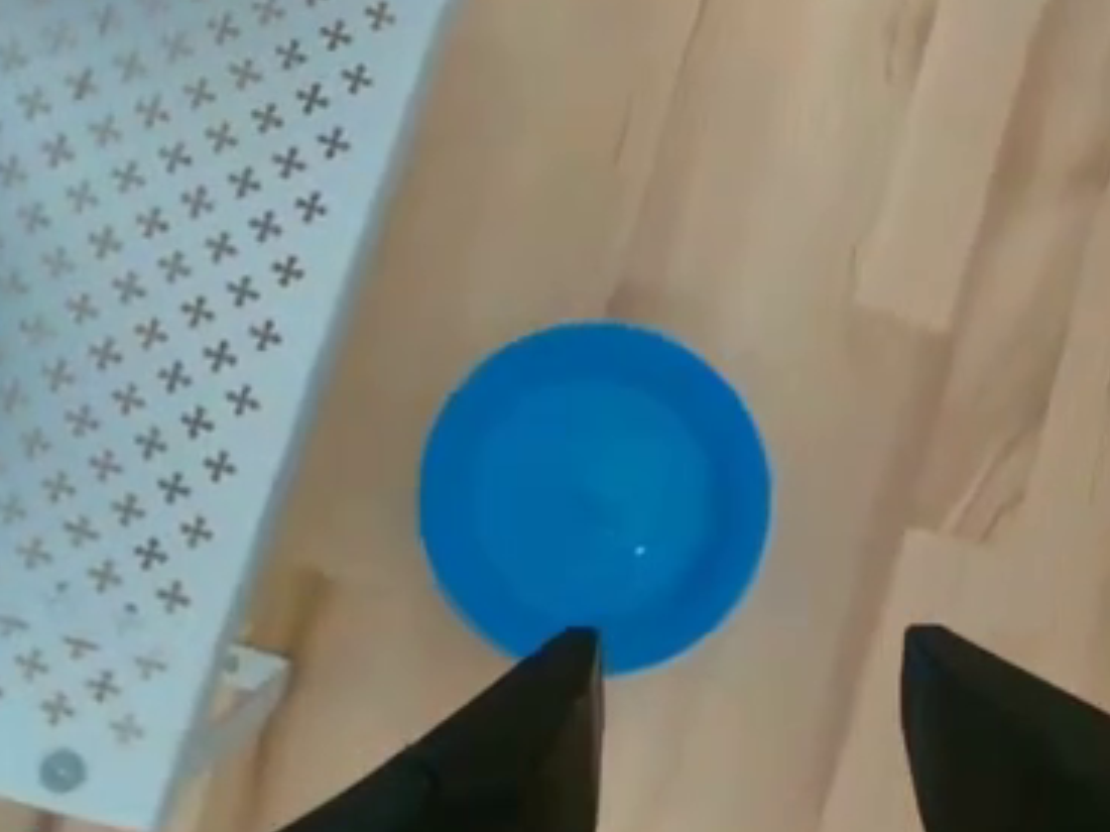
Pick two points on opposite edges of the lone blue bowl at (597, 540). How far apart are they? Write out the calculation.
Real span ~ 12.1 cm
Edge pixels: (418, 499), (769, 499)
Span in pixels = 769 - 418 = 351 px
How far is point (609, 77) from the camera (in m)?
0.377
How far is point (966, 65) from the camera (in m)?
0.400
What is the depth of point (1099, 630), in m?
0.416
